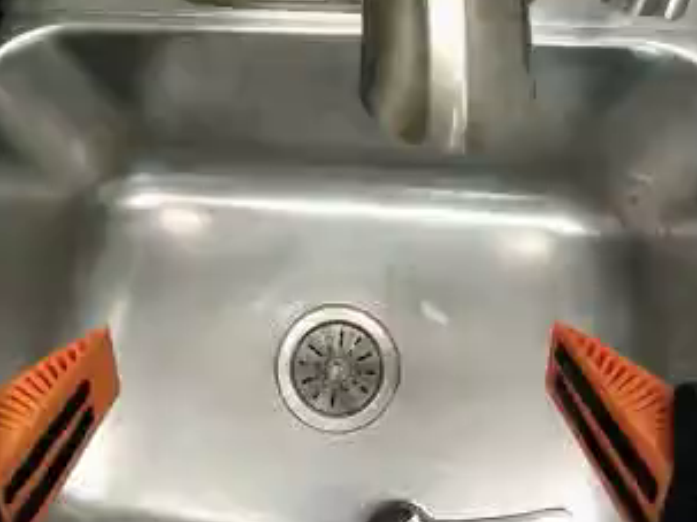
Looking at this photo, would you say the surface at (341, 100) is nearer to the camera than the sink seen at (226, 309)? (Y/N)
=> Y
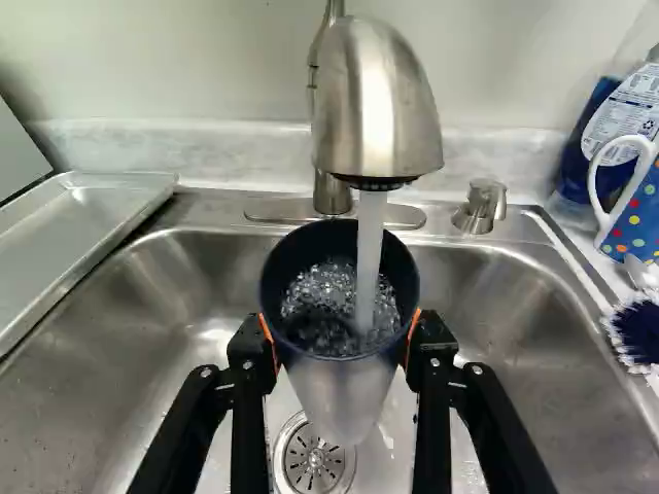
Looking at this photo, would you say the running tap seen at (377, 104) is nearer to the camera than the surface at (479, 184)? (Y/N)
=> Y
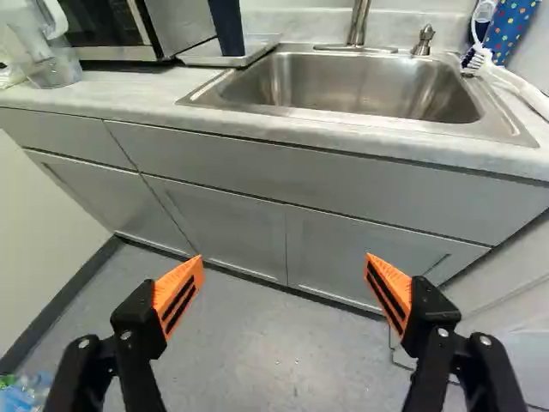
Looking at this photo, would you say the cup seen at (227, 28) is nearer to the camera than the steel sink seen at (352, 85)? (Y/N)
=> Y
